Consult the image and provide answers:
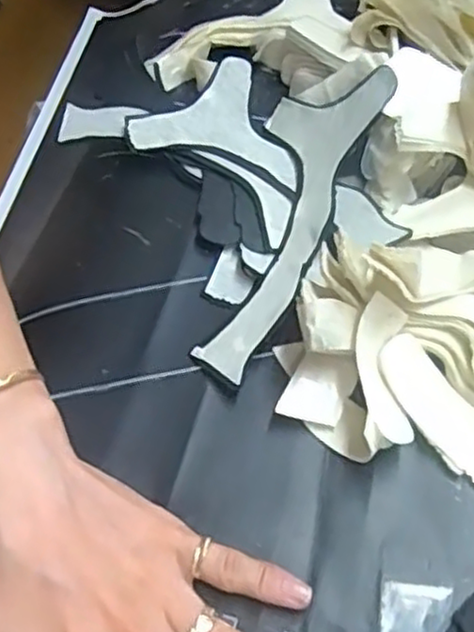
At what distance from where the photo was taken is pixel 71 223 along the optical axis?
415 millimetres

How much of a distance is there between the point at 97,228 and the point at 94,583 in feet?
0.654

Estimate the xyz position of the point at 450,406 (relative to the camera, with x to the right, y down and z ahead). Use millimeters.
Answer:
(98, 40, 333)

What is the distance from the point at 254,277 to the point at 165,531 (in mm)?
140

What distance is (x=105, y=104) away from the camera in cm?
45.3

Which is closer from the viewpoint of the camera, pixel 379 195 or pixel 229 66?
pixel 379 195

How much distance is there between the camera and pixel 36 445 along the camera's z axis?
0.953 feet

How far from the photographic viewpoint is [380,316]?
32.4 centimetres

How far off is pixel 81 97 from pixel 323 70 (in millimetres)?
161

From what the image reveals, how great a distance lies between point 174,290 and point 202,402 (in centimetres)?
6.7

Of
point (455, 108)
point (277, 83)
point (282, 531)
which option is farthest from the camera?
point (277, 83)

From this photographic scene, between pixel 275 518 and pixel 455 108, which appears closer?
pixel 275 518

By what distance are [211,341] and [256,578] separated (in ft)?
0.371

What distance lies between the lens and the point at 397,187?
1.264 feet

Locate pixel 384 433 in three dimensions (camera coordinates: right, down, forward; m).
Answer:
(0.063, 0.049, 0.315)

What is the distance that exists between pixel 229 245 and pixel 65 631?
0.201 m

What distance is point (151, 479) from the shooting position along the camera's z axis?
33.5 cm

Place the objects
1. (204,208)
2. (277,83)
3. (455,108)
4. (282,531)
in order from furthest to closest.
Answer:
(277,83) > (204,208) > (455,108) > (282,531)

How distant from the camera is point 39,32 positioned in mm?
1789

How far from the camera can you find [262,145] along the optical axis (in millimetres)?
426

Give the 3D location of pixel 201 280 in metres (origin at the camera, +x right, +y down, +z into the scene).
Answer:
(-0.019, -0.020, 0.392)

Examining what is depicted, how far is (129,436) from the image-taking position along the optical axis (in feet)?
1.136
